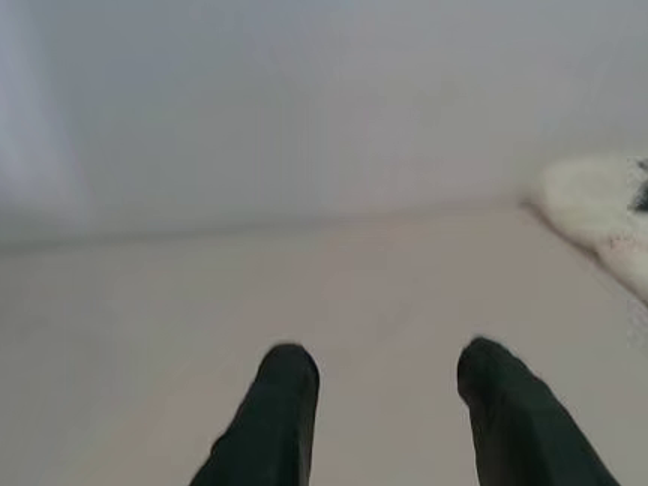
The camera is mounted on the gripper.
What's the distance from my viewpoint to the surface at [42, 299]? 921 millimeters
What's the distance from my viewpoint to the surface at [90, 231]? 1060 millimeters
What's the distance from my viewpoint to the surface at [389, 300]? 856 millimeters
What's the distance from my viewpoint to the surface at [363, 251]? 983 millimeters
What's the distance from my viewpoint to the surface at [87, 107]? 970 millimeters
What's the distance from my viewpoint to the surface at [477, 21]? 972 millimeters
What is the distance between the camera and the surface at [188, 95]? 975 millimeters
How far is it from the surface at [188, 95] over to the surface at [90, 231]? 294 millimeters
